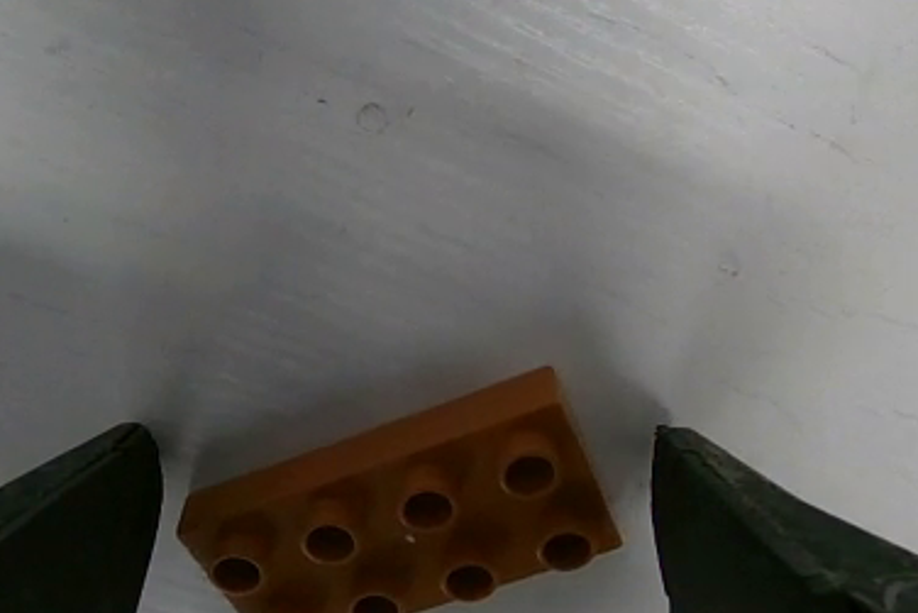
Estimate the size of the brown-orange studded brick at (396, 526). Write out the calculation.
Physical size ≈ 6.0 cm
Edges: (221, 589), (587, 458)
Size in the image = √((587 − 221)² + (589 − 458)²) = 389 px
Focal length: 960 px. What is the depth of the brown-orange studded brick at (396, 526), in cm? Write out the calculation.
Distance = focal length × physical size / size in the image = 960 × 6.0 / 389 = 14.8 cm
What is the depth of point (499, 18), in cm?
11.7
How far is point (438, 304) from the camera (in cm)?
13.8
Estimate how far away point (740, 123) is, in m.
0.125
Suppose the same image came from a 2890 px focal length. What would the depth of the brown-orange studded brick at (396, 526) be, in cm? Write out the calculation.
Distance = focal length × physical size / size in the image = 2890 × 6.0 / 389 = 44.6 cm
